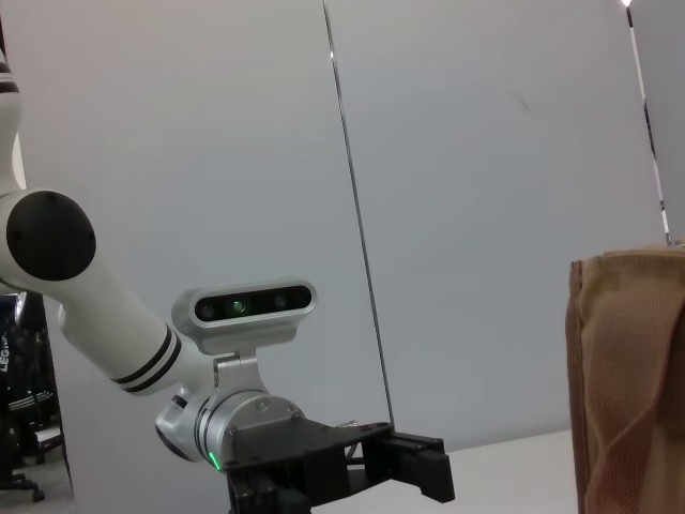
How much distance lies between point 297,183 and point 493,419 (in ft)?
1.283

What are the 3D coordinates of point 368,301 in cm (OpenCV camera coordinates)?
(2.4, 5.4, 81.9)

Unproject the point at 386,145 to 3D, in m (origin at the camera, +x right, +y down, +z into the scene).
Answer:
(0.048, -0.146, 0.831)

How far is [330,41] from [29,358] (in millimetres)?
4082

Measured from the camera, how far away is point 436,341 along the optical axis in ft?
2.712

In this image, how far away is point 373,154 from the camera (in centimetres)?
82.8

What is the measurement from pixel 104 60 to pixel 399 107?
368 mm

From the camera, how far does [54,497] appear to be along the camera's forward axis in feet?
12.106

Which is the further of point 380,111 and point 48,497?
point 48,497

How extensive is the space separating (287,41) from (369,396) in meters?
0.461

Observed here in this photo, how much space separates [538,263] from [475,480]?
0.953 ft

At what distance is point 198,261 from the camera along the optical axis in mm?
796

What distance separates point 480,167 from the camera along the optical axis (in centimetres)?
84.3

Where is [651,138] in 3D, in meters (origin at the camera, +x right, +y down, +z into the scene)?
(0.400, -0.159, 0.868)

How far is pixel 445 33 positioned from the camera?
846 mm

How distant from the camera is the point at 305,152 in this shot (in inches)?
32.23

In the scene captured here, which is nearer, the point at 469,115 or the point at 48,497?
the point at 469,115

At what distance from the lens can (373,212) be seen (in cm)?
82.5

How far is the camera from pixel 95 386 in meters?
0.784

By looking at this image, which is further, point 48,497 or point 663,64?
point 48,497

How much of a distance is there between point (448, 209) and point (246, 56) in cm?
32.0
